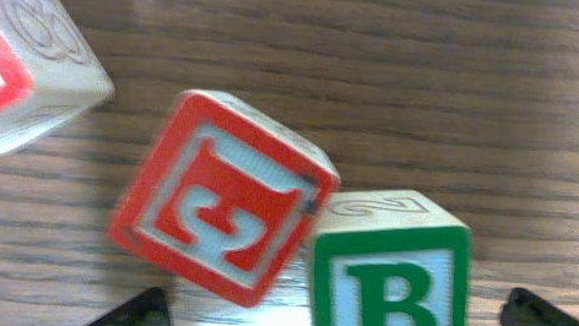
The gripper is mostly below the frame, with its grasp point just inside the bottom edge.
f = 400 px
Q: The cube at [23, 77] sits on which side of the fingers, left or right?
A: left
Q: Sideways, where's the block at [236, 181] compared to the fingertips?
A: left: 1.5 centimeters
